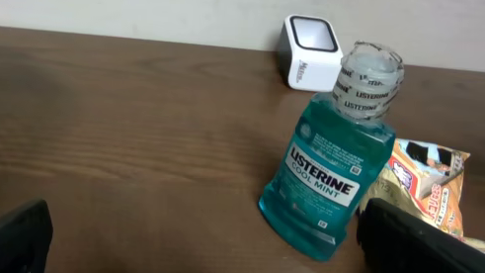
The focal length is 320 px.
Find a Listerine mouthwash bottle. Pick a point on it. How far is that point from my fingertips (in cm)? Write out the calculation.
Where the fingertips would meet: pixel (199, 217), depth ≈ 9.5 cm
Listerine mouthwash bottle: pixel (337, 153), depth ≈ 22.1 cm
Forward = object depth − fingertip depth = 22.1 − 9.5 = 12.6 cm
Right of the fingertips ≈ 9.4 cm
Down from the fingertips ≈ 0.1 cm
Distance = √(forward² + right² + down²) = √(12.6² + 9.4² + 0.1²) = 15.7 cm
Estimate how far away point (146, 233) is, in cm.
27.4
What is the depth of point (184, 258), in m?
0.26
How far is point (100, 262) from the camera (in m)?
0.25
